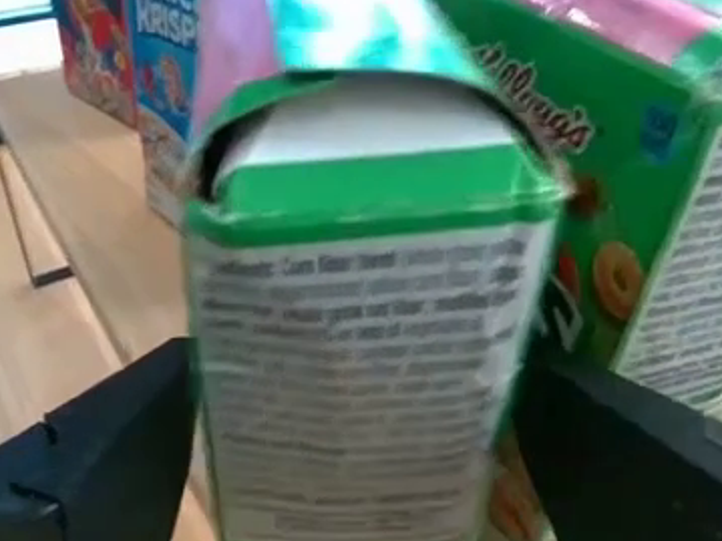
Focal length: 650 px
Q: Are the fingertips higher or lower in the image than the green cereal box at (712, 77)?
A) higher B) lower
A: B)
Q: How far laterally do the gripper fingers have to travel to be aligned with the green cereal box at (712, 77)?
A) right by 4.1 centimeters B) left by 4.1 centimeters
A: A)
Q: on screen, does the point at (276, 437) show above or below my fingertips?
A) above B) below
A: B)
